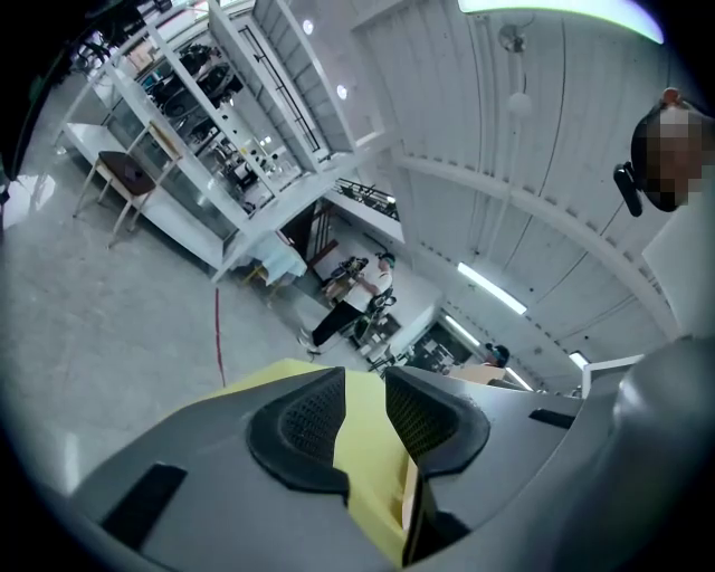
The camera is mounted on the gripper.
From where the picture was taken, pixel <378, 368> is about 3.92 meters away.
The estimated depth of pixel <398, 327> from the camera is 4.51 meters.
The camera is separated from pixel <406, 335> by 4.85 meters.
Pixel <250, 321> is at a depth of 1.46 meters.
